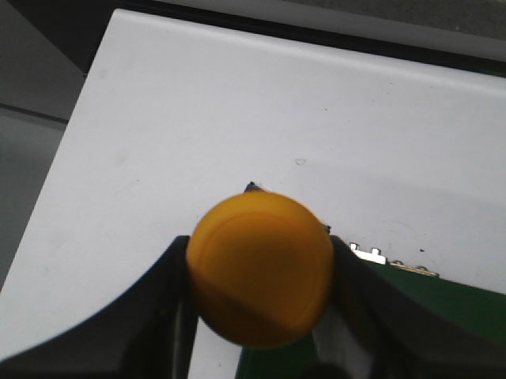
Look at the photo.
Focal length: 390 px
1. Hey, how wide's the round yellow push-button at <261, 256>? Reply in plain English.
The width across the round yellow push-button at <261, 256> works out to 3.7 centimetres.
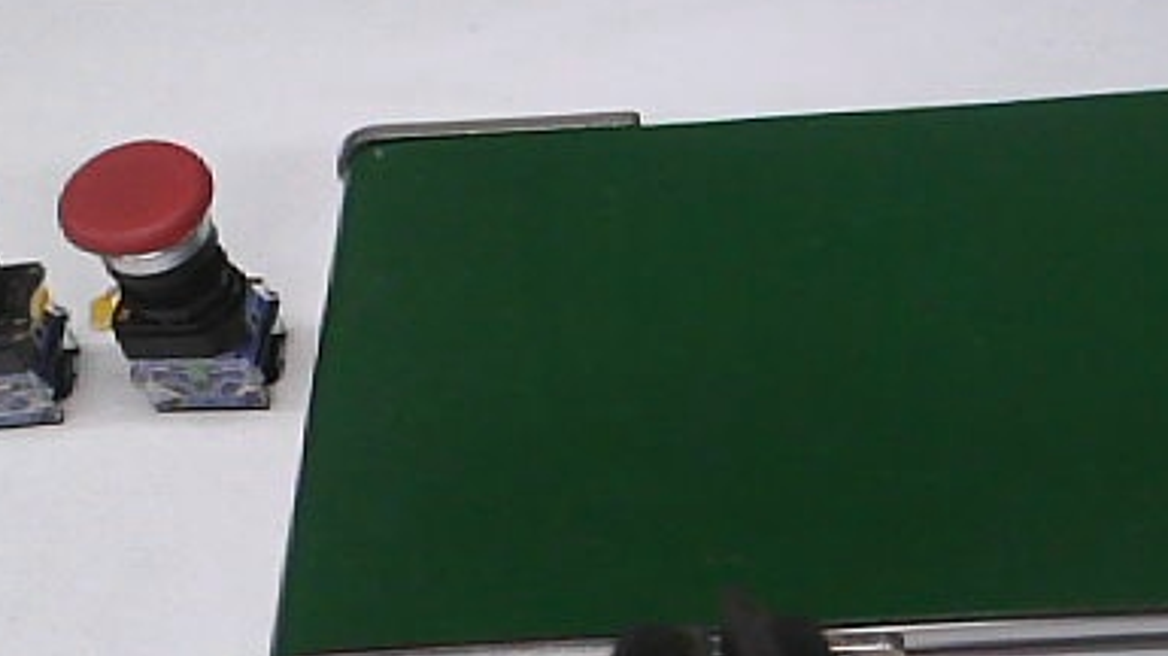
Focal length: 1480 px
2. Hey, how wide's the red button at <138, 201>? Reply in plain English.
The width across the red button at <138, 201> works out to 3.7 centimetres.
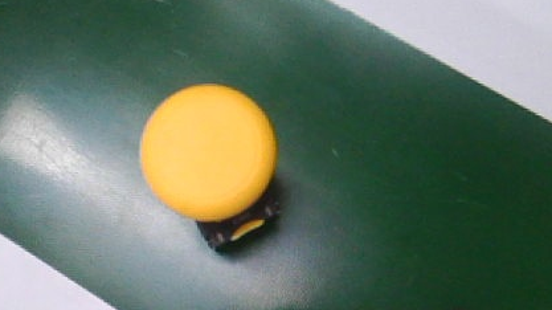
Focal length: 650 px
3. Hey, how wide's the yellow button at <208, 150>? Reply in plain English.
The width across the yellow button at <208, 150> works out to 3.6 centimetres.
